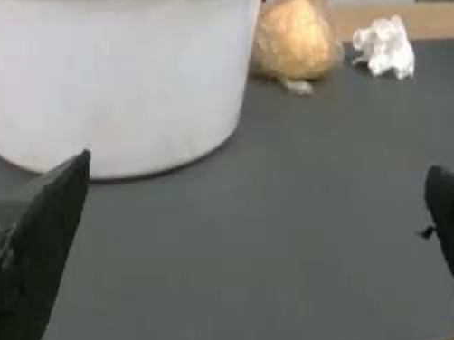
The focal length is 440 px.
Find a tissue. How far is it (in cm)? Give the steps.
Location: (383, 45)
Endpoints: (354, 47), (412, 47)
Size in pixels = 412 - 354 = 58 px
Real size ≈ 5.8 cm
Distance = focal length × real size / size in pixels = 440 × 5.8 / 58 = 44.0 cm
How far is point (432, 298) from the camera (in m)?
0.195
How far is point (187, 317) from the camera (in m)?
0.181
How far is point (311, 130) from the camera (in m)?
0.329
